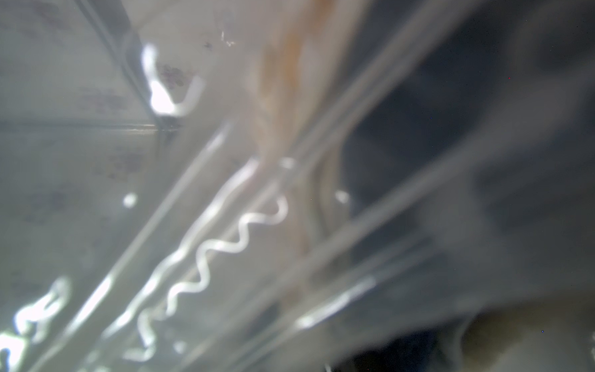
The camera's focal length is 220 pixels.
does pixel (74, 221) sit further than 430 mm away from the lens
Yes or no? Yes.
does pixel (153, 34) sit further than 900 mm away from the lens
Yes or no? No.
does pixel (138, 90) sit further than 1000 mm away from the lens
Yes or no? No.
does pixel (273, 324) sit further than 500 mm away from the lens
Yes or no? No.
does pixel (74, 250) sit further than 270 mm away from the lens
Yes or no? Yes.
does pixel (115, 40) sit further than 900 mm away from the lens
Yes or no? No.
